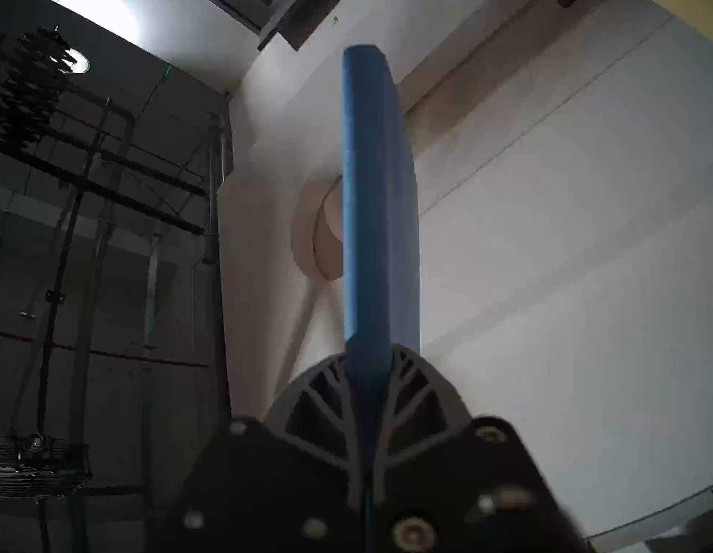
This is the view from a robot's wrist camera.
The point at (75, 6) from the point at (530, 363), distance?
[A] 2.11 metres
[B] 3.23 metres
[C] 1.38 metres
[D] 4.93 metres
[D]
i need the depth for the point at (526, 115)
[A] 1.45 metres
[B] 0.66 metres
[A]
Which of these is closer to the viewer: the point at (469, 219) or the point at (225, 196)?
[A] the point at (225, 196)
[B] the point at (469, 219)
[B]
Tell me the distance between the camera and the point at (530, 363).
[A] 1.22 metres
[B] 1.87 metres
[A]
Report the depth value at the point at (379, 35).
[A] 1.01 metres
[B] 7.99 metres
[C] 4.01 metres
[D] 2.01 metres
[D]
